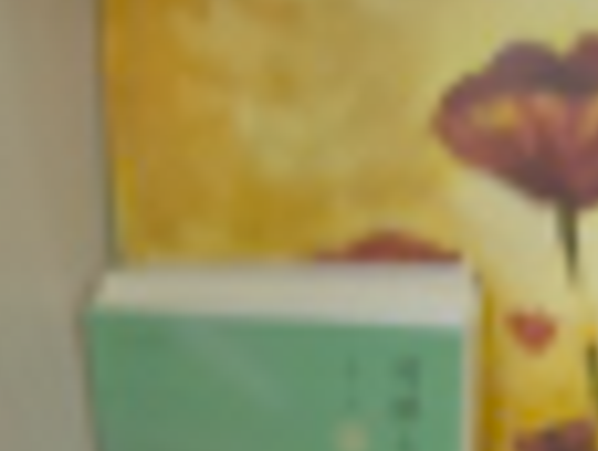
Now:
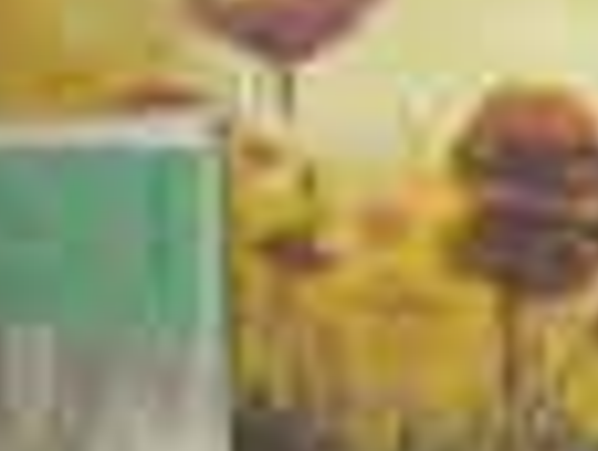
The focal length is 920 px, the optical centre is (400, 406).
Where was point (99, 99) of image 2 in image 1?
[314, 247]
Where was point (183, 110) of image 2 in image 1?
[432, 267]
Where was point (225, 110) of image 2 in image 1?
[488, 270]
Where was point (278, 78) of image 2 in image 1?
[562, 232]
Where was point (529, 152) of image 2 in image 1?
out of view
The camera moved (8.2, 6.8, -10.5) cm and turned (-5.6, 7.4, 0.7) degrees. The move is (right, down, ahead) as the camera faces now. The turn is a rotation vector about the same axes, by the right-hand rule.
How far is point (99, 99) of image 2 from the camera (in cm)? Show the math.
Match in image 1: (314, 247)
Lens distortion: too large to triangulate
Depth by eye ≈ 48.5 cm
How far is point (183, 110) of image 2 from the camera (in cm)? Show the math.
Match in image 1: (432, 267)
Lens distortion: too large to triangulate
Depth by eye ≈ 48.1 cm
